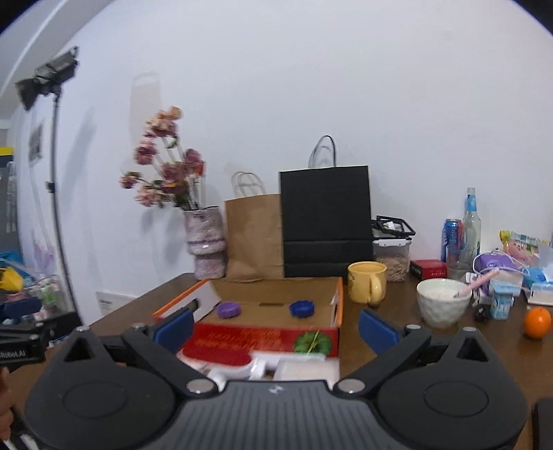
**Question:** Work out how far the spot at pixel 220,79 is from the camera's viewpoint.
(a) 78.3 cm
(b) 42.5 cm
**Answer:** a

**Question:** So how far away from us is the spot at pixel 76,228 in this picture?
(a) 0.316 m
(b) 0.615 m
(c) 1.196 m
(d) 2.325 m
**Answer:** c

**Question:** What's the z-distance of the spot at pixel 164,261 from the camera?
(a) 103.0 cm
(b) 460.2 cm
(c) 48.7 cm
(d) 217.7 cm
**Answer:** a

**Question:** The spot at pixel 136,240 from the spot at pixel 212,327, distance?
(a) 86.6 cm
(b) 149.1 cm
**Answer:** a

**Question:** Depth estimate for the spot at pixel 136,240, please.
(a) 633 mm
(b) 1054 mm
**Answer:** b

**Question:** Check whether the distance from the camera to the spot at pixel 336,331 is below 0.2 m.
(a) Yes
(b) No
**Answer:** b

